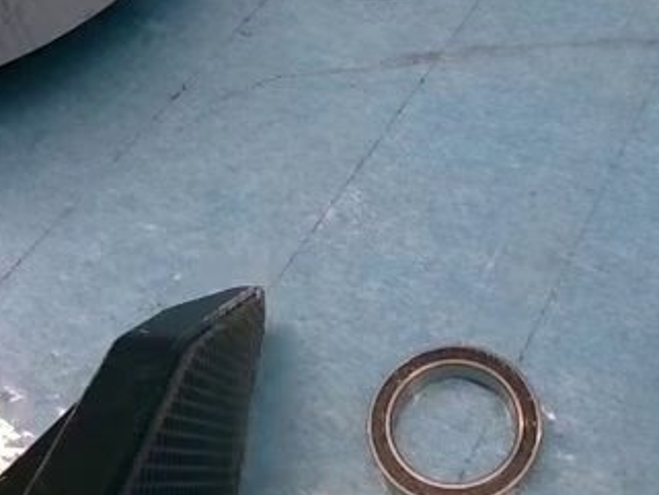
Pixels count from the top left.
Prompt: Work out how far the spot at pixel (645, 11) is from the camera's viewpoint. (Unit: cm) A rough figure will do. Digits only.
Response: 15

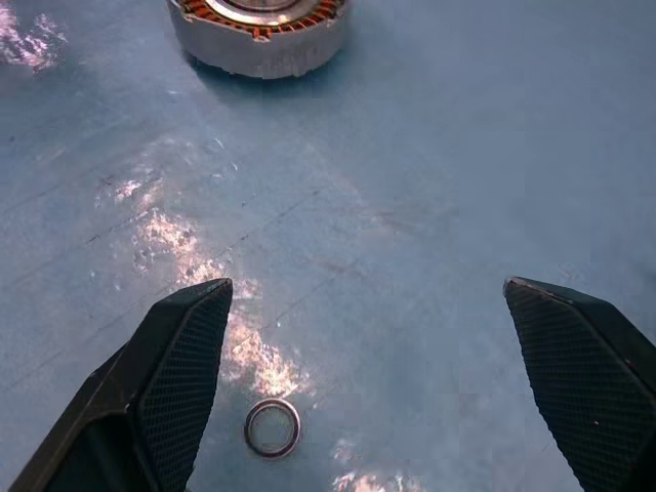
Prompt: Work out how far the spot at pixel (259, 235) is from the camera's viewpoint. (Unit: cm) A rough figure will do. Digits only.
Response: 18

